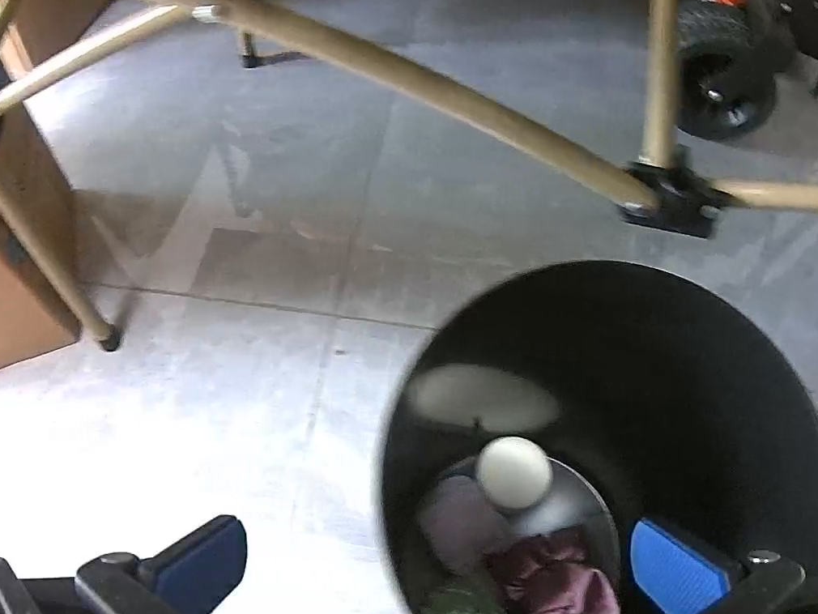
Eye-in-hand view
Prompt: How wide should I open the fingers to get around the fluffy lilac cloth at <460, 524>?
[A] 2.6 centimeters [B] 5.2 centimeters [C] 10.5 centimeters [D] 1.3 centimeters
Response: B

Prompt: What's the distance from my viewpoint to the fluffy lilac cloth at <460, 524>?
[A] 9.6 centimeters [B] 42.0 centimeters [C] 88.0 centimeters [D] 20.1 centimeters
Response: B

